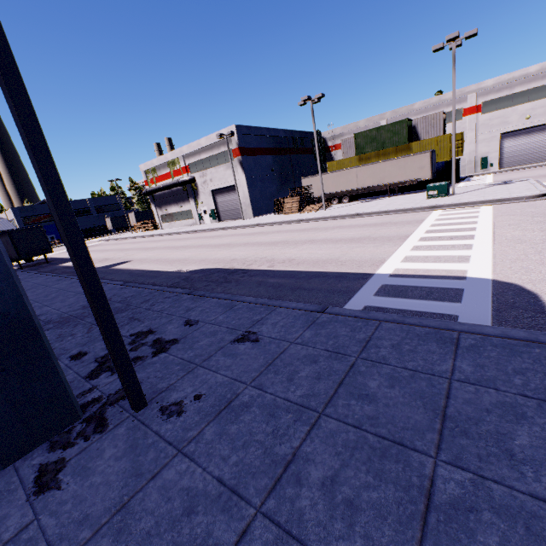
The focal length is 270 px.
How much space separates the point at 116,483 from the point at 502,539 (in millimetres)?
3603

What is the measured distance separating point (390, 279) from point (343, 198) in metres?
24.5

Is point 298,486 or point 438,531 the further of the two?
point 298,486

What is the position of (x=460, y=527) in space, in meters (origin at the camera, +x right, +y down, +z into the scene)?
(1.46, 1.99, 2.13)

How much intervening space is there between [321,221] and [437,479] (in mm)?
20660

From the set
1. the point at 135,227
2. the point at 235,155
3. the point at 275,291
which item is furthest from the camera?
the point at 135,227

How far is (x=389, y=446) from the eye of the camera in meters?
2.86

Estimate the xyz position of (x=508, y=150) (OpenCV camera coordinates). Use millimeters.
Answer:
(30485, -15821, 35281)

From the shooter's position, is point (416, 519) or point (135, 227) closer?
point (416, 519)

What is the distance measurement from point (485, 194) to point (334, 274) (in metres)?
15.5

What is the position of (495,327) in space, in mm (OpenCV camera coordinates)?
(3587, 874, 4406)

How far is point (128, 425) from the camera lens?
3854 mm

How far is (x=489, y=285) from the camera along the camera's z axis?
253 inches

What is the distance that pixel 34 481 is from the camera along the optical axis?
3.25m

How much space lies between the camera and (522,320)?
4.92m

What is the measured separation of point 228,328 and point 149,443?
288 cm

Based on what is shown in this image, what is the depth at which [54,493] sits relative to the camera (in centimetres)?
305

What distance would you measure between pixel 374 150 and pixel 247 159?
52.2ft

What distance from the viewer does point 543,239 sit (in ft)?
28.6

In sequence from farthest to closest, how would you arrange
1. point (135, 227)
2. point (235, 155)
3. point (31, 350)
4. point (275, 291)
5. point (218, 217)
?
1. point (135, 227)
2. point (218, 217)
3. point (235, 155)
4. point (275, 291)
5. point (31, 350)

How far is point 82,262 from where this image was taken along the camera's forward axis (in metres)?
3.44

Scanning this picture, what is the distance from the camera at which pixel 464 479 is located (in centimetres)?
244

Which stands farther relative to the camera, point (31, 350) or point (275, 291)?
point (275, 291)
